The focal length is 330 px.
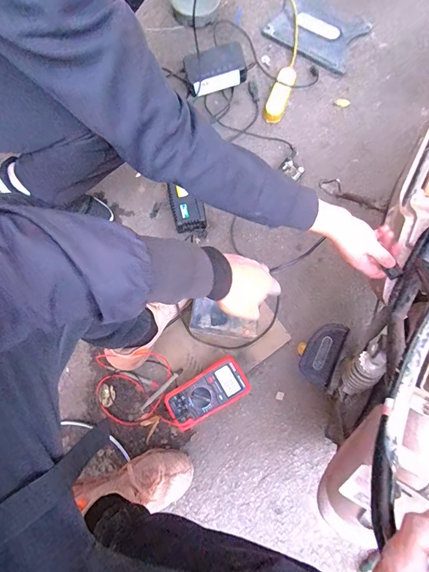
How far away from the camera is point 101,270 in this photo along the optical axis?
0.29m

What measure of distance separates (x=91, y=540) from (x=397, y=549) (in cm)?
28.5

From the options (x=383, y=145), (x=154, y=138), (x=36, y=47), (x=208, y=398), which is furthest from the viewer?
(x=383, y=145)

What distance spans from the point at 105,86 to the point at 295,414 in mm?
748

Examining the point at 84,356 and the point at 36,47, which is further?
the point at 84,356

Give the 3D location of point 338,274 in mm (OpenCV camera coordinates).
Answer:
(326, -31, 870)

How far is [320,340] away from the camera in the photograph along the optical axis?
690mm

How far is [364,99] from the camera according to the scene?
3.220 feet

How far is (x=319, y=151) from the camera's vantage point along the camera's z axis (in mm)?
941

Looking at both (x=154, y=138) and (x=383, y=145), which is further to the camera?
(x=383, y=145)

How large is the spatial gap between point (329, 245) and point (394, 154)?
347 millimetres

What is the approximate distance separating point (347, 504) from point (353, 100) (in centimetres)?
102.7

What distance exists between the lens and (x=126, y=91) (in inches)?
14.27

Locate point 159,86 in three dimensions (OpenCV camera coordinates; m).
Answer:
(-0.063, -0.229, 0.377)

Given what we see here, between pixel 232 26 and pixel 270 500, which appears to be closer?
pixel 270 500

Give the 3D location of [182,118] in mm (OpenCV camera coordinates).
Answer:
(-39, -204, 399)

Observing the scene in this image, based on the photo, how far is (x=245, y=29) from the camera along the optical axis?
1023 mm

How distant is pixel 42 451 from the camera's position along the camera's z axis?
33.6cm

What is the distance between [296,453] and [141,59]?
0.81 m

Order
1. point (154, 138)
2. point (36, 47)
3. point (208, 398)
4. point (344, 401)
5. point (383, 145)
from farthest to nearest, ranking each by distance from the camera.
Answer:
point (383, 145), point (208, 398), point (344, 401), point (154, 138), point (36, 47)

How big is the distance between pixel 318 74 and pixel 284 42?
14.3 centimetres

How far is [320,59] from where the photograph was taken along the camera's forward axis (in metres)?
0.98

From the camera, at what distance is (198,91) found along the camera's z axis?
35.38 inches
